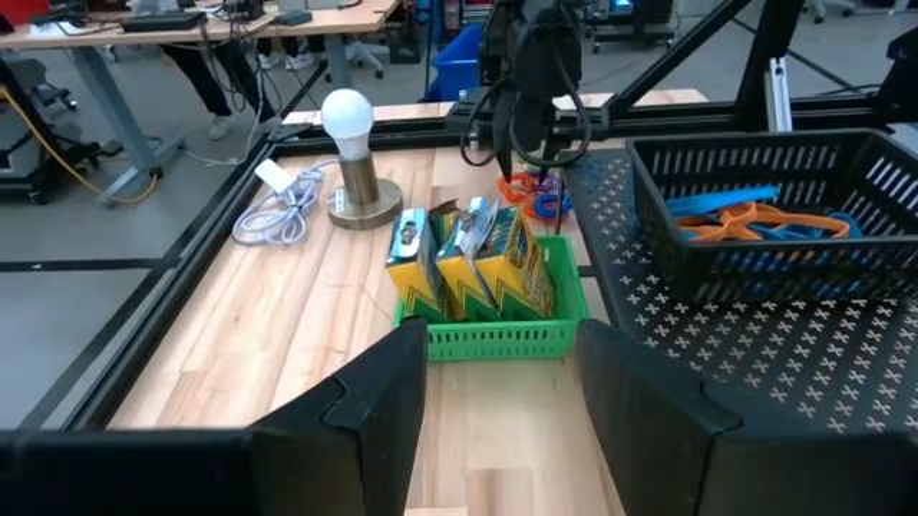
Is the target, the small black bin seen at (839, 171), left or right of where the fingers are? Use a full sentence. To grasp the small black bin seen at (839, 171), the jaws have to slide right.
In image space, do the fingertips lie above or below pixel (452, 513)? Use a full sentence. In the photo, the fingertips are above pixel (452, 513).
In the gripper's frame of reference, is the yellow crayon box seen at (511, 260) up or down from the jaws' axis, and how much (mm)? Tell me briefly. It's 68mm down.
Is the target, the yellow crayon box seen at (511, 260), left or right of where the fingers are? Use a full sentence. To grasp the yellow crayon box seen at (511, 260), the jaws have to slide right.
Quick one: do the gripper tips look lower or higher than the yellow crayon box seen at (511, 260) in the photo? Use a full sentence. The gripper tips are lower in the photo.
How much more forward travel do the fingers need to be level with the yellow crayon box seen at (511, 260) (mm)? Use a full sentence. Projected onto the approach axis, the distance from the fingertips to the yellow crayon box seen at (511, 260) comes to 249mm.
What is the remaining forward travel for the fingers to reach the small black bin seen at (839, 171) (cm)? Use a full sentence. The axial distance from the jaws to the small black bin seen at (839, 171) is 20.1cm.
